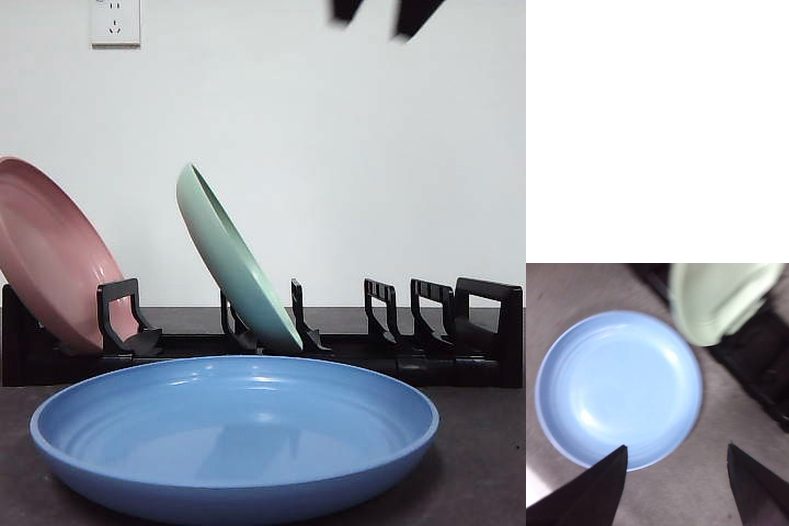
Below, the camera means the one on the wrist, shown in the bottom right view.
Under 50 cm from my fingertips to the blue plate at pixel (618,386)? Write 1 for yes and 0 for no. 1
